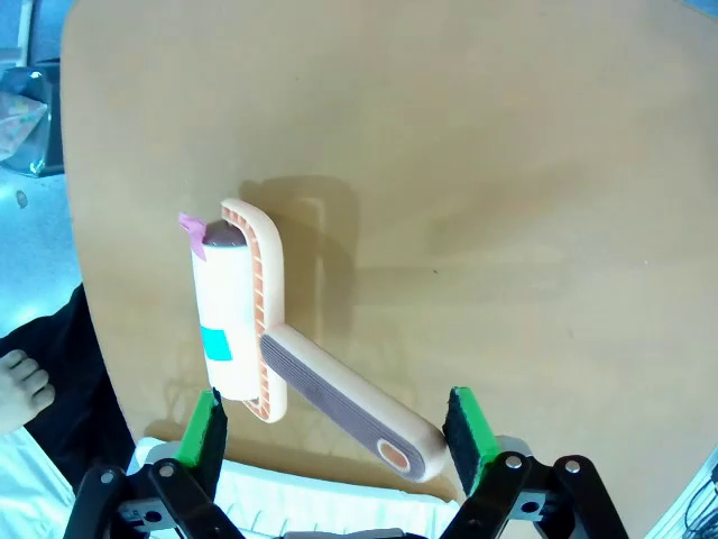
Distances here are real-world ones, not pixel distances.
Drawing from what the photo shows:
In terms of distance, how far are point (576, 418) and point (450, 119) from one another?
0.242m

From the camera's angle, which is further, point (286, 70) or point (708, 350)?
point (708, 350)

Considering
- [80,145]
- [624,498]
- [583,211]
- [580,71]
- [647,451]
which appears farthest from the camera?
[624,498]

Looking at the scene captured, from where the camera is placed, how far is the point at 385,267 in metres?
0.247

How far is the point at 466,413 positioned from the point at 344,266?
0.140m

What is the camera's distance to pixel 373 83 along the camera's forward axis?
200mm

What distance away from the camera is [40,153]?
1.978ft

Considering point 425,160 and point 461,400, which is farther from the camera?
point 425,160

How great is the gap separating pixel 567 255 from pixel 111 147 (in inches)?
12.11

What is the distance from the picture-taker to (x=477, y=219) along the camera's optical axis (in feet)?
0.734

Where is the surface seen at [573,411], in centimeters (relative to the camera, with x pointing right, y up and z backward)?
(16.6, -10.5, -27.3)

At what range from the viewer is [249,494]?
31.6 cm

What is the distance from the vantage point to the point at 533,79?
18.3cm

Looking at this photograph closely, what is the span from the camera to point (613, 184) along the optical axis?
198 millimetres

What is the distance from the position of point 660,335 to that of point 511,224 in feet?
0.483

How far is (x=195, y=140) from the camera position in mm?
230

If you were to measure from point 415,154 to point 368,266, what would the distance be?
0.074 metres

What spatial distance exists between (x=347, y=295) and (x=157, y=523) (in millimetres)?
191

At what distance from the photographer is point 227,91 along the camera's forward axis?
8.38 inches

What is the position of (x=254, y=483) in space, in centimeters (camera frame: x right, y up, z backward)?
(-9.1, -17.8, -31.1)

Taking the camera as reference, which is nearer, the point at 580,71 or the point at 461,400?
the point at 461,400

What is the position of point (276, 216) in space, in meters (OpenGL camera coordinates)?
(-0.051, 0.037, -0.242)

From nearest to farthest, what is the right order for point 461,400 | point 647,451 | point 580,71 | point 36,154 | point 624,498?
point 461,400, point 580,71, point 647,451, point 624,498, point 36,154
